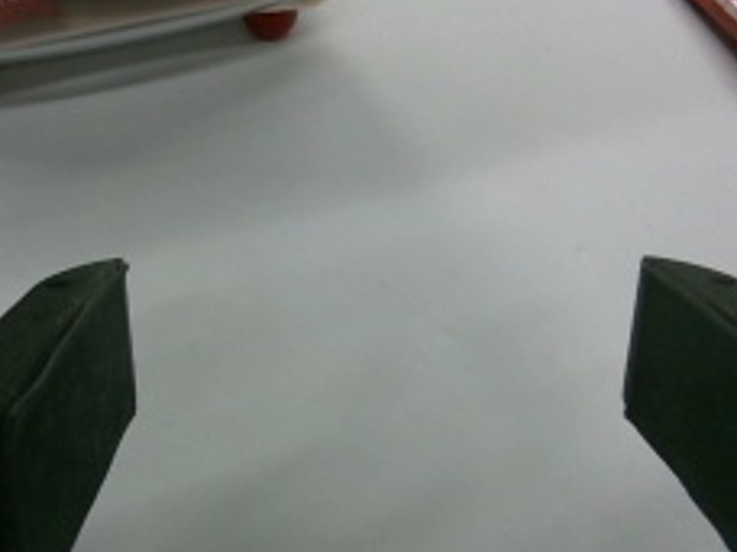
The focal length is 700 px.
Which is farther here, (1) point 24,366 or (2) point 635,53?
(2) point 635,53

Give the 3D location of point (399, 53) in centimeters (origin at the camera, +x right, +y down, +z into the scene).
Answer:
(0.9, -6.8, 21.1)

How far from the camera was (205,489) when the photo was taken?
0.124m

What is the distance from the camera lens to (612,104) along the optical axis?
205 mm

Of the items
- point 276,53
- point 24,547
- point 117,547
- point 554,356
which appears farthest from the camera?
point 276,53

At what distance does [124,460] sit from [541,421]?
7.9 centimetres

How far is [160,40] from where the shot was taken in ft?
0.673

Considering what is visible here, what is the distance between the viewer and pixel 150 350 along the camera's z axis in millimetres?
140

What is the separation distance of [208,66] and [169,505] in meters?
0.128

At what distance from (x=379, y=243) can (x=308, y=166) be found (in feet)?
0.099

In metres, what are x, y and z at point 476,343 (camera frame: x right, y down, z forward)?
(0.022, 0.014, 0.149)

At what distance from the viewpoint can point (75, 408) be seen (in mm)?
75

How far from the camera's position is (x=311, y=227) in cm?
16.4

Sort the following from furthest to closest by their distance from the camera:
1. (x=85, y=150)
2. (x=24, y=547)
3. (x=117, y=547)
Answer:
(x=85, y=150), (x=117, y=547), (x=24, y=547)

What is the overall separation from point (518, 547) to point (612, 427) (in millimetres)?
32

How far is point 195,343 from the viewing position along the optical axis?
0.465 feet

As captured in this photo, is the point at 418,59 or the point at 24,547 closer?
the point at 24,547

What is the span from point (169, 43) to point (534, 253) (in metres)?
0.123

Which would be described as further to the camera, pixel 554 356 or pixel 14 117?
pixel 14 117

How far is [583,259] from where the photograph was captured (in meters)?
0.167

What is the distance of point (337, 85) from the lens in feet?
0.653

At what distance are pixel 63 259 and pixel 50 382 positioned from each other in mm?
90

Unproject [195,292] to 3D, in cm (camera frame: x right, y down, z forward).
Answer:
(-3.7, 0.3, 15.0)
